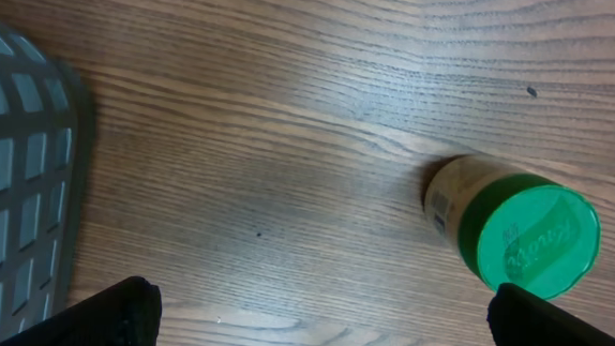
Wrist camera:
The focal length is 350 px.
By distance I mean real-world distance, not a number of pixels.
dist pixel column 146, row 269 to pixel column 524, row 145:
29 cm
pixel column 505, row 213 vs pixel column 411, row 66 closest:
pixel column 505, row 213
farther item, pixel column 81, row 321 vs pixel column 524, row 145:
pixel column 524, row 145
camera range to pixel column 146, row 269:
26 cm
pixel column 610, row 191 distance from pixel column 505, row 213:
16 cm
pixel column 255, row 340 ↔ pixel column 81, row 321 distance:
23 cm
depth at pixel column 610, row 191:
25 cm
